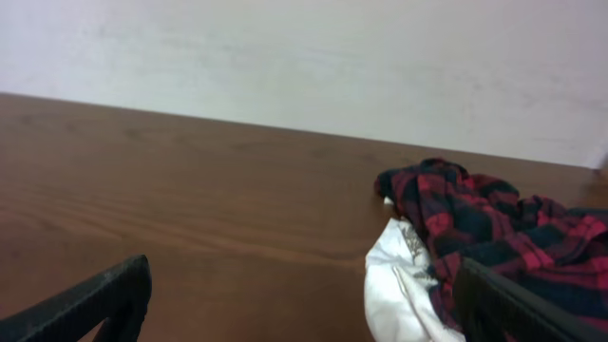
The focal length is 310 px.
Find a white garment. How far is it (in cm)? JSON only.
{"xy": [404, 286], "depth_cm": 28.0}
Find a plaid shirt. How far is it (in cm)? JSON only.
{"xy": [484, 223], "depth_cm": 29.3}
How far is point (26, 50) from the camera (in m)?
0.593
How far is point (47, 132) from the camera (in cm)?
50.5
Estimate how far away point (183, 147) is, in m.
0.508
